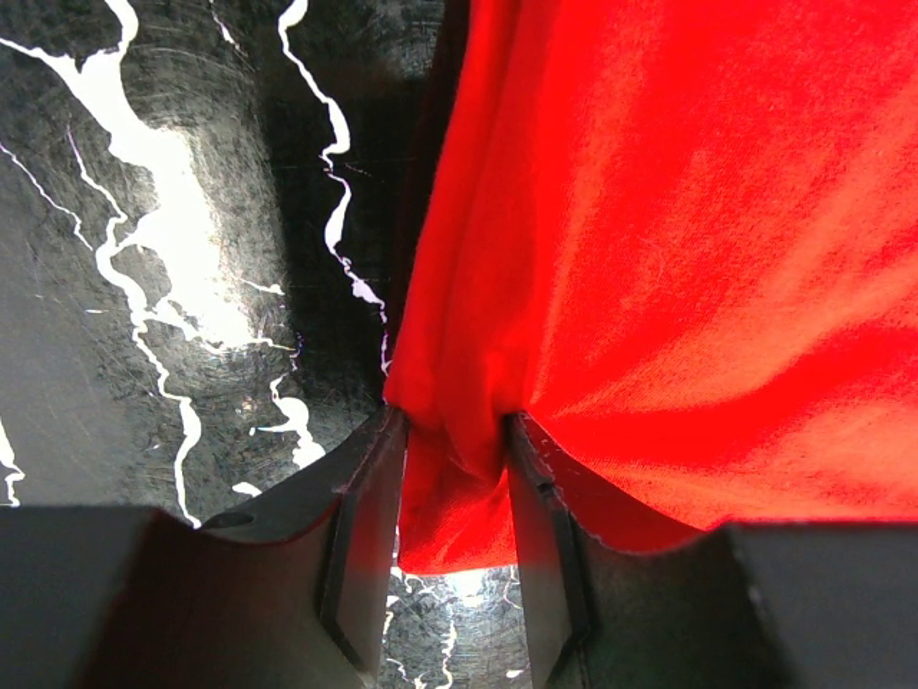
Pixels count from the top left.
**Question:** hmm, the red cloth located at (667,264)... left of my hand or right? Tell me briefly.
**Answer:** Going by the photo, right.

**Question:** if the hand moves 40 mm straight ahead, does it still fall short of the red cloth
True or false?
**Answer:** False

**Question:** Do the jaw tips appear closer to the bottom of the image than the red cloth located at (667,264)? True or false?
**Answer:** True.

